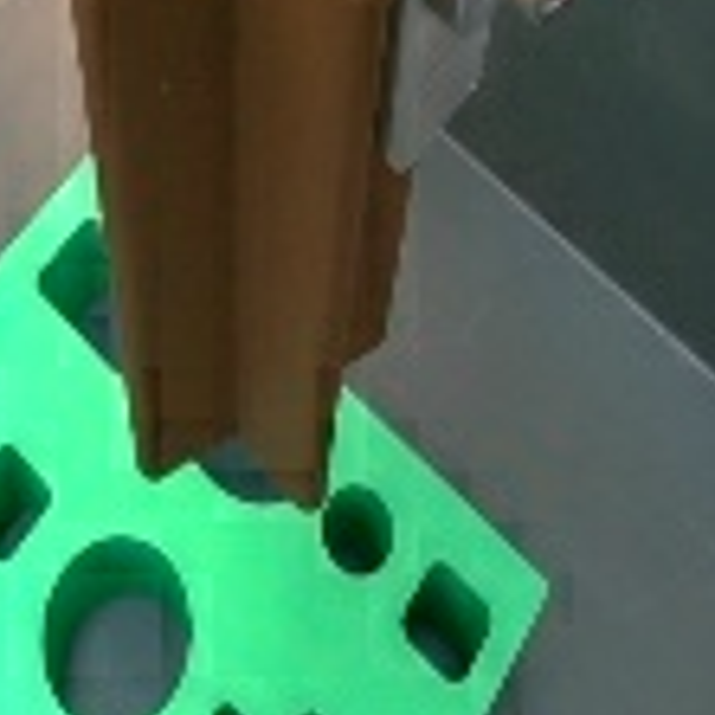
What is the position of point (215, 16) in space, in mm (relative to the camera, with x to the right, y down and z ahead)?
(-17, -31, 120)

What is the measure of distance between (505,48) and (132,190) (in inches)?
13.68

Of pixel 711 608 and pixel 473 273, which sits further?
pixel 473 273

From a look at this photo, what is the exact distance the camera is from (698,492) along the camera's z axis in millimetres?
455

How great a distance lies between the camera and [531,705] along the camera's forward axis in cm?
41.5

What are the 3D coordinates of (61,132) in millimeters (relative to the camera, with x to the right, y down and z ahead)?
(-148, -84, 486)

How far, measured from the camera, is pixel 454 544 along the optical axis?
382 mm

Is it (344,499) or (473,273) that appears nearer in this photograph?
(344,499)

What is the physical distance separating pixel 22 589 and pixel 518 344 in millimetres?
234

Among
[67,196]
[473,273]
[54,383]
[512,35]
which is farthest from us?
[473,273]

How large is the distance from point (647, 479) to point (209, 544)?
7.77 inches

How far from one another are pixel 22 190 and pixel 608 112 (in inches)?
10.70

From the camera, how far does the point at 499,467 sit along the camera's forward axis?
44.9cm

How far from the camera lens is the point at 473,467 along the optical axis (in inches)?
17.60

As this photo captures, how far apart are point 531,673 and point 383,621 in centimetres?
8.1

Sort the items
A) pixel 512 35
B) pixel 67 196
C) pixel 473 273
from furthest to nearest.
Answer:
pixel 473 273 > pixel 512 35 > pixel 67 196

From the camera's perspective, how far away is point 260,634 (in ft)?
1.187

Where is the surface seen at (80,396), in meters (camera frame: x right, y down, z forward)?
(-0.108, 0.011, 0.385)

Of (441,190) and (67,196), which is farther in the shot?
(441,190)

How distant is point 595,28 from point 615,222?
0.254ft

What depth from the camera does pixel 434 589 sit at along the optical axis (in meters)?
0.393

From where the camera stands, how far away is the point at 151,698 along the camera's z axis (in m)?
0.392

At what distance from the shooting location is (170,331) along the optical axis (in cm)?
15.1
